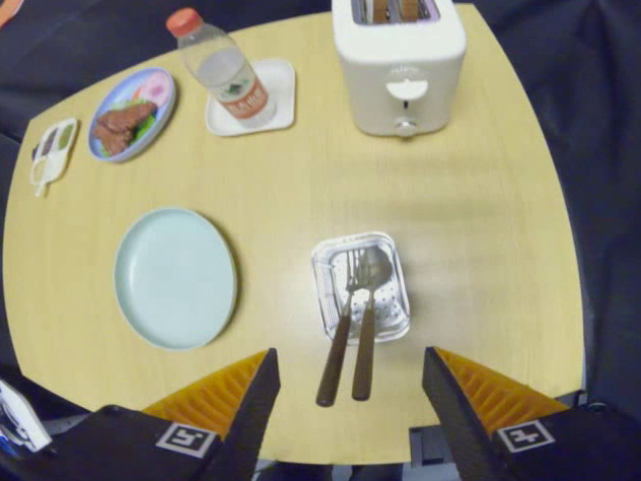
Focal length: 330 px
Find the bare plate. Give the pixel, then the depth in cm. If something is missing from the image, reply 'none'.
column 175, row 278, 41.0 cm

